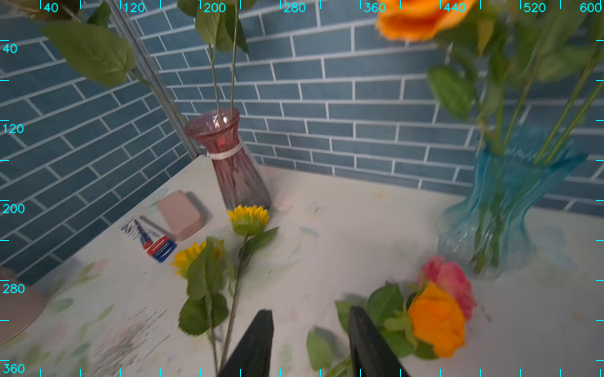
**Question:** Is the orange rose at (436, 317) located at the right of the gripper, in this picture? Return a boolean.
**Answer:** True

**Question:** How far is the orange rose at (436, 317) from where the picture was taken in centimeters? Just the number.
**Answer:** 23.7

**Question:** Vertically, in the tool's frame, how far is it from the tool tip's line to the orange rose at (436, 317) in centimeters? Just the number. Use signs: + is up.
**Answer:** -13.2

